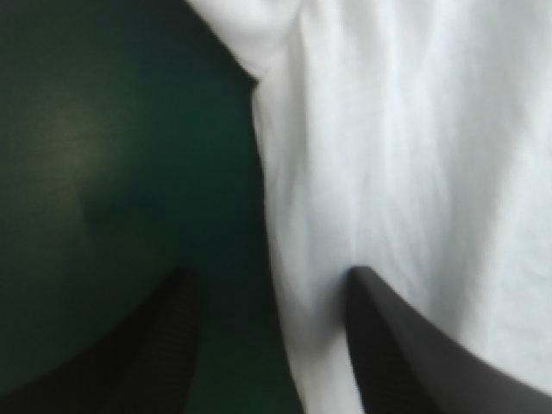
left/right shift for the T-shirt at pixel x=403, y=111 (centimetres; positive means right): 3
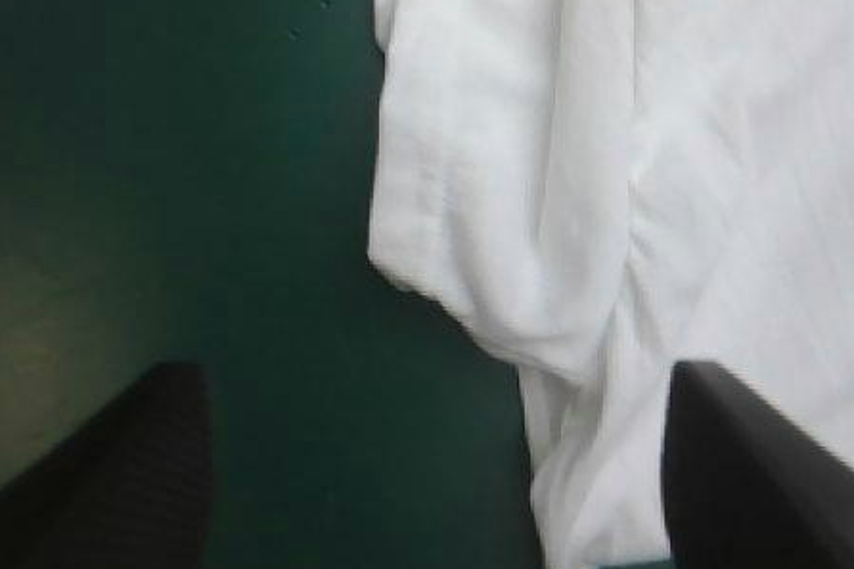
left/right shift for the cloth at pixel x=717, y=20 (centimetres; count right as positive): 8
